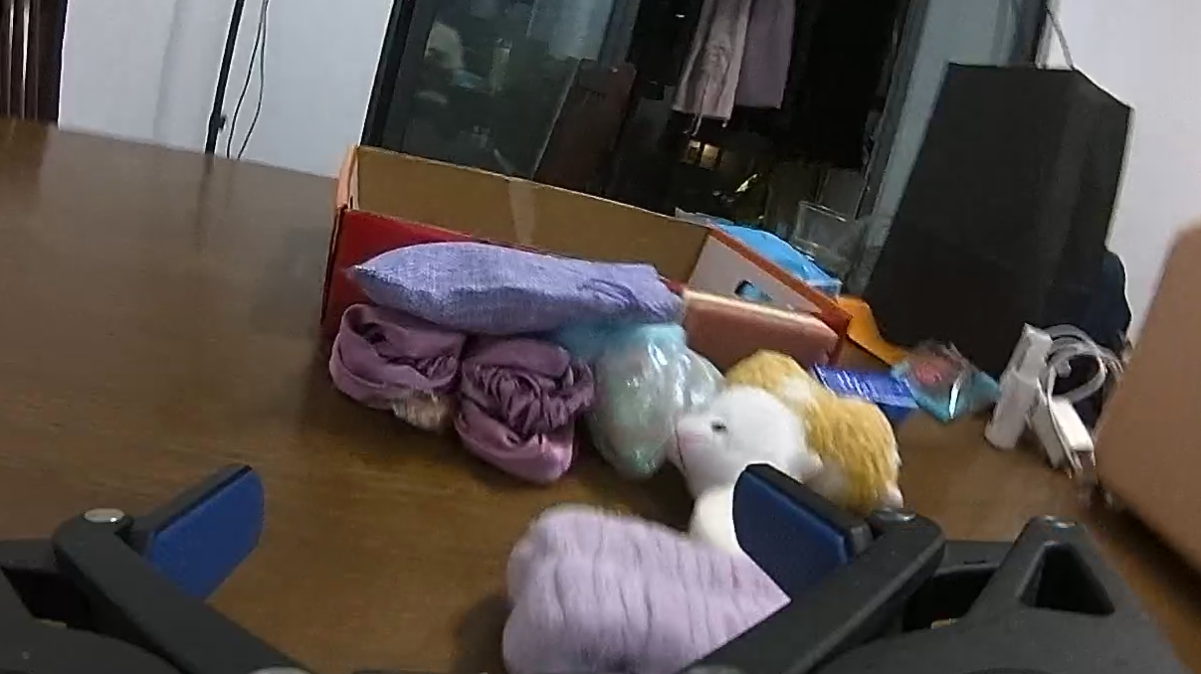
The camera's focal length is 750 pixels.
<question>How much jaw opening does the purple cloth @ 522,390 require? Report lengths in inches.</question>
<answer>2.0 inches.</answer>
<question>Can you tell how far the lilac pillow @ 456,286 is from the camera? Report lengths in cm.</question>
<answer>29.5 centimetres.</answer>
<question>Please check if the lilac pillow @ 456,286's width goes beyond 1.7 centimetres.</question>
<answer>Yes.</answer>
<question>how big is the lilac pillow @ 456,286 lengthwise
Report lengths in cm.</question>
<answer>14.1 centimetres.</answer>
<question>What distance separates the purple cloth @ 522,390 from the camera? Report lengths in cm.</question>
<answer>31.4 centimetres.</answer>
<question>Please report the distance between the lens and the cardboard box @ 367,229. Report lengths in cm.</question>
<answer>37.5 centimetres.</answer>
